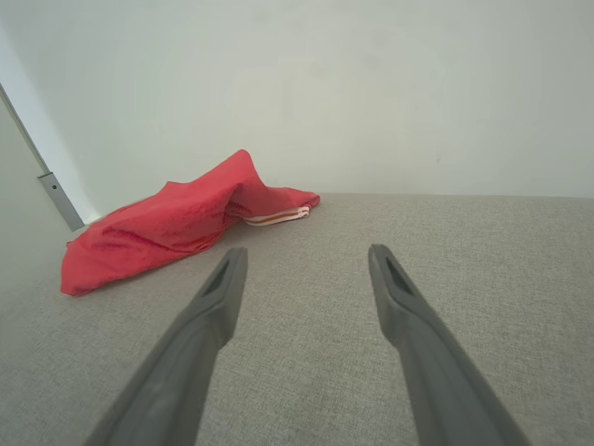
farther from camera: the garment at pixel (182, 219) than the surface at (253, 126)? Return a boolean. false
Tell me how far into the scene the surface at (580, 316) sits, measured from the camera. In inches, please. 6.5 in
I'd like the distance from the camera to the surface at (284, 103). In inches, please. 23.3 in
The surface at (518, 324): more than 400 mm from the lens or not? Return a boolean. false
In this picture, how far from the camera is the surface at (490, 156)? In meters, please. 0.460 m
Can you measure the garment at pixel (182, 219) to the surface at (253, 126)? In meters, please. 0.400 m
